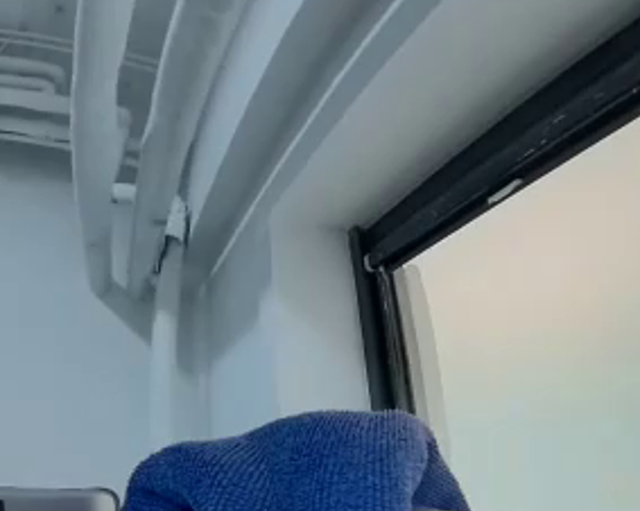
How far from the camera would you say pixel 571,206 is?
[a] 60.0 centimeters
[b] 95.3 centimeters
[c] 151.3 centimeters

a

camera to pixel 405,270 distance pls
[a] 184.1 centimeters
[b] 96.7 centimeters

b

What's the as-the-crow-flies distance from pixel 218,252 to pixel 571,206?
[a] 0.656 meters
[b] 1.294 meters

b

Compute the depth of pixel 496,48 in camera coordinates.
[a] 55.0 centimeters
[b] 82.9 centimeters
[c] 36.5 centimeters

a

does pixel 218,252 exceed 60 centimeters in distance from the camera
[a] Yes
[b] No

a

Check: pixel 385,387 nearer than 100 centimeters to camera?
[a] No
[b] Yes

b

